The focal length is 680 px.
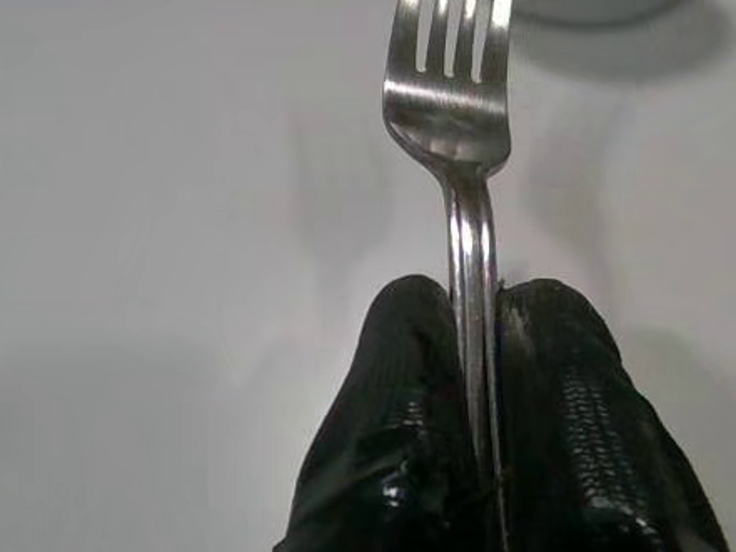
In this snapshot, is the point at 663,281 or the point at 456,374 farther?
the point at 663,281

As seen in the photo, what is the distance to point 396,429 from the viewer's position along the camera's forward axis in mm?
65

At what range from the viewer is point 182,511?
0.15 m

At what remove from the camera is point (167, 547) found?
5.62 inches

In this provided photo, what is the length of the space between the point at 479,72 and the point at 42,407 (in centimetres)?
12.7

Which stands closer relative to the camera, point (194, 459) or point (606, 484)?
point (606, 484)

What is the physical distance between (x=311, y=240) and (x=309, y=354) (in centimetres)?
3.8

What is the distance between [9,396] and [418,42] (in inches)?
5.03

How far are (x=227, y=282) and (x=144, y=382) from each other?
0.03 metres

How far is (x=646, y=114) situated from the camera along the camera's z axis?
22.0cm

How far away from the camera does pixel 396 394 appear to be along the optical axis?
6.9 centimetres

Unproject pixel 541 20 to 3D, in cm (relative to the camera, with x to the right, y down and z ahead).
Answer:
(6.4, -9.5, 24.6)

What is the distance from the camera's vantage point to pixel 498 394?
85 millimetres

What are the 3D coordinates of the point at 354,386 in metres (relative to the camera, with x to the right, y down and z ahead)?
(-0.001, 0.012, 0.074)

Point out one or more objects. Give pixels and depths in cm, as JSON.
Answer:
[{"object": "fork", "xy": [456, 85], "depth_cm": 12.1}]

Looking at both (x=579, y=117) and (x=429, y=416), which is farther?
(x=579, y=117)

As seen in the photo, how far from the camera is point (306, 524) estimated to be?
0.209 feet

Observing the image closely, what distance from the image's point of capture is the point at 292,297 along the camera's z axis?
0.18 metres
